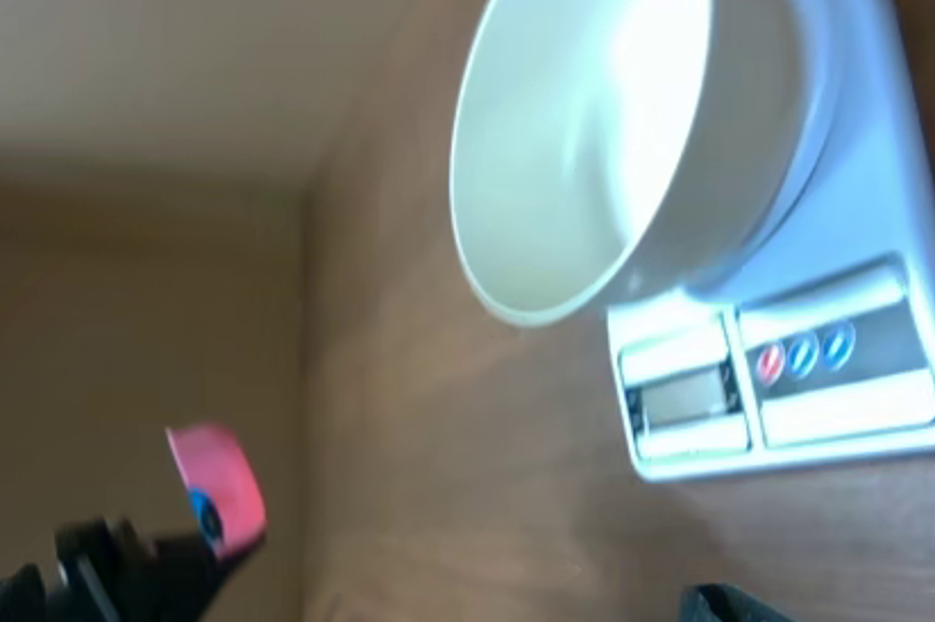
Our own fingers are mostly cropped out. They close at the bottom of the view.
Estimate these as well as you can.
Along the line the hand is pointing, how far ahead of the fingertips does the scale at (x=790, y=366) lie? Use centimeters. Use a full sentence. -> In the pointing direction, the distance still to close between the jaws and the scale at (x=790, y=366) is 17.2 centimeters.
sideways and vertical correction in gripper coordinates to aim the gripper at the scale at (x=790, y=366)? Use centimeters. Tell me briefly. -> Move the gripper 15.4 centimeters right and 4.8 centimeters down.
